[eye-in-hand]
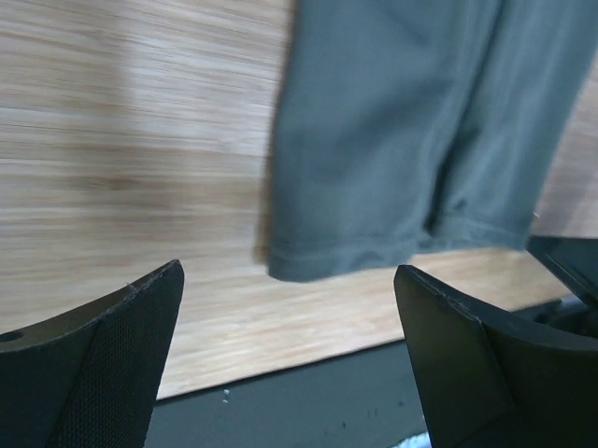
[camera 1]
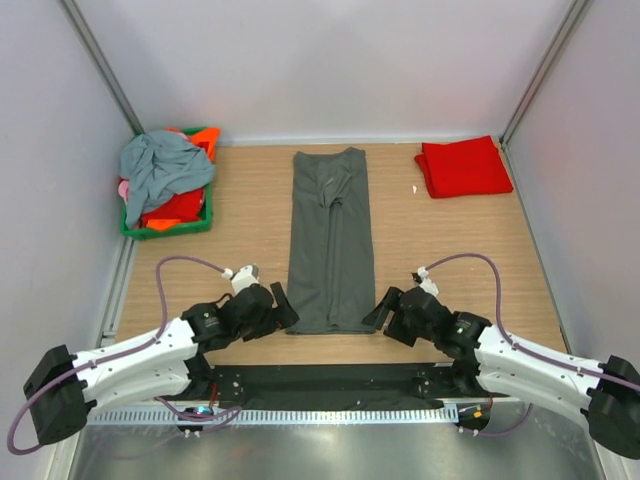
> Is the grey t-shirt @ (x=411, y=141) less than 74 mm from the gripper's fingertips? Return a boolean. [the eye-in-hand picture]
False
